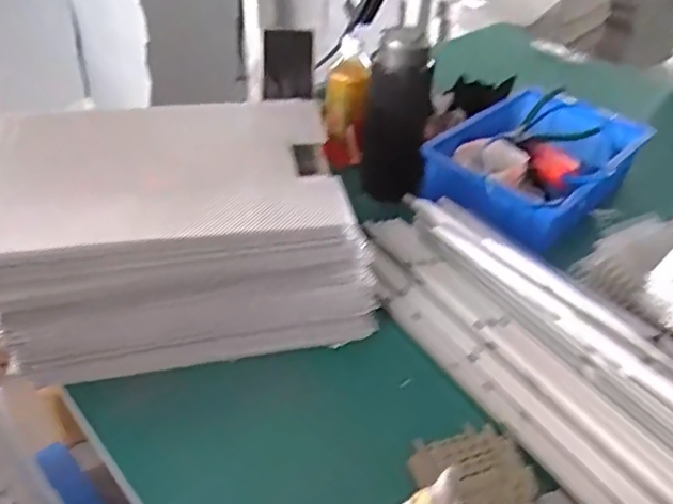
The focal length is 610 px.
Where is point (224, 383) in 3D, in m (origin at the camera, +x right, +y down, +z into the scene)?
(-0.115, 0.135, 0.623)

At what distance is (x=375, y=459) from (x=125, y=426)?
0.812 ft

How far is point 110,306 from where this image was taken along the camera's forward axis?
1.826 feet

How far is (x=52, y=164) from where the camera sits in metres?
0.62

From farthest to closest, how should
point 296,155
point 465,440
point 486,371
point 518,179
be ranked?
point 518,179 > point 296,155 > point 486,371 > point 465,440

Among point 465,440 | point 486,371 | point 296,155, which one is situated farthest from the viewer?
point 296,155

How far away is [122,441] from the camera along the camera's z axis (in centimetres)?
59.4

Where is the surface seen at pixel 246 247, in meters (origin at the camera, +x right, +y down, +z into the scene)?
(-0.082, -0.004, 0.549)

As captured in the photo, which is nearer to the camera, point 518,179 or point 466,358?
point 466,358

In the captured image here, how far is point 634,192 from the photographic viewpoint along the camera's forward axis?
3.357 feet

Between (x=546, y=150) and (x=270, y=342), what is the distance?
1.566ft

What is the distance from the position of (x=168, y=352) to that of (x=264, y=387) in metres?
0.10

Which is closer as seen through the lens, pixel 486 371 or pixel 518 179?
pixel 486 371

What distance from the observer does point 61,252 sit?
52.3cm

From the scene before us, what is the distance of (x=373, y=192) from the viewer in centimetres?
88.9

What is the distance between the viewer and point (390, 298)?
682 millimetres

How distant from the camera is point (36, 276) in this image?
0.53m

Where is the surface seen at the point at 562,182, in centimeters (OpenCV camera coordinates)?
(28.7, -8.9, 77.1)

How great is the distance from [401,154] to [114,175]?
0.39 meters

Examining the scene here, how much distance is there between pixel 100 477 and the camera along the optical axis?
1.31 metres

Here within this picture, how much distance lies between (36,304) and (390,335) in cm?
34.2

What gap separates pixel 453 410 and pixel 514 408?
0.06 metres

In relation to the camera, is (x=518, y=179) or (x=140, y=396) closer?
(x=140, y=396)
